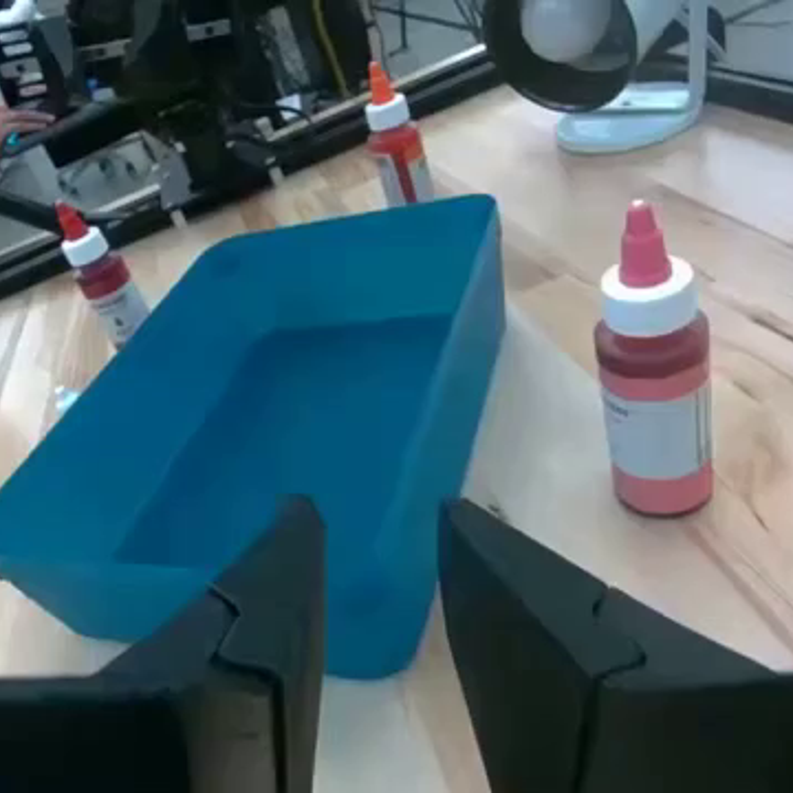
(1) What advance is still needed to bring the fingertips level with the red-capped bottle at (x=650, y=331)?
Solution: Something like 11.9 cm.
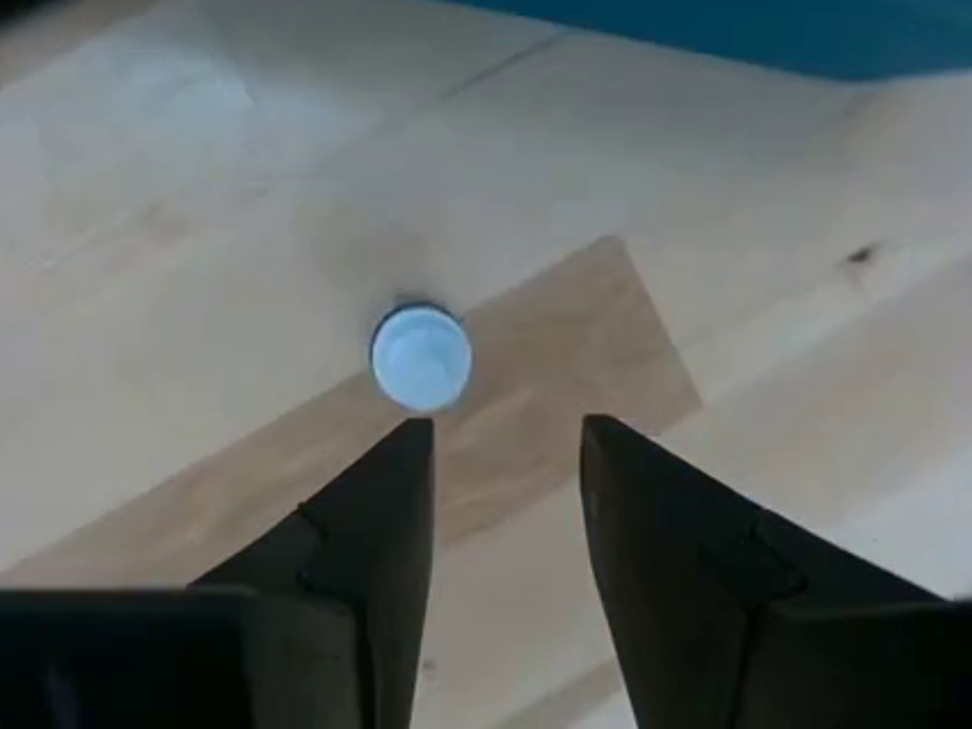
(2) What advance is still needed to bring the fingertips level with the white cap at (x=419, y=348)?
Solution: Something like 2.5 cm.
